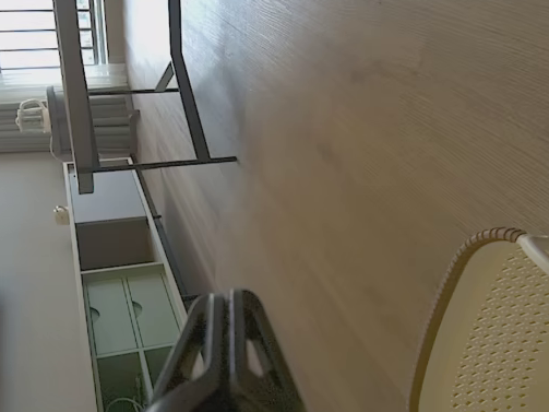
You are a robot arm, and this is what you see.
Operator: How far do you reckon the point at (421, 157) is from the point at (301, 65) (metres)?
Robot: About 0.45 m.
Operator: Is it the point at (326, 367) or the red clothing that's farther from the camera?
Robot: I can't spot any red clothing.
